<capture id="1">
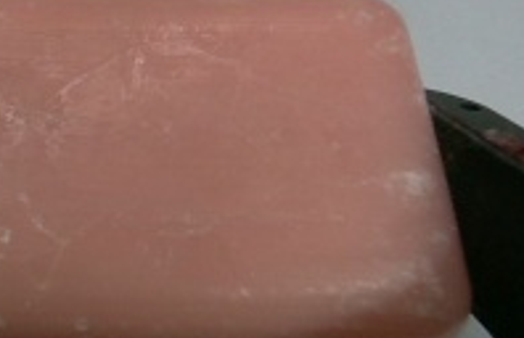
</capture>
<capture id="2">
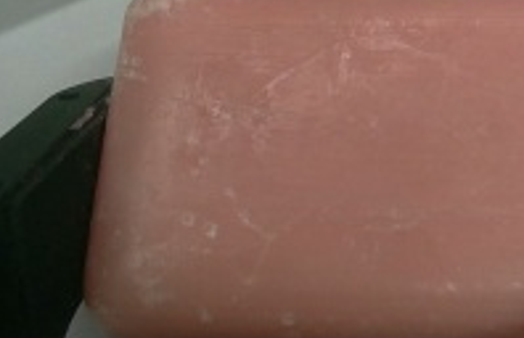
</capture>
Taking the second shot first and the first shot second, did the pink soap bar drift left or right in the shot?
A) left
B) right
A

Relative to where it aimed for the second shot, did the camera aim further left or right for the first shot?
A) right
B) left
A

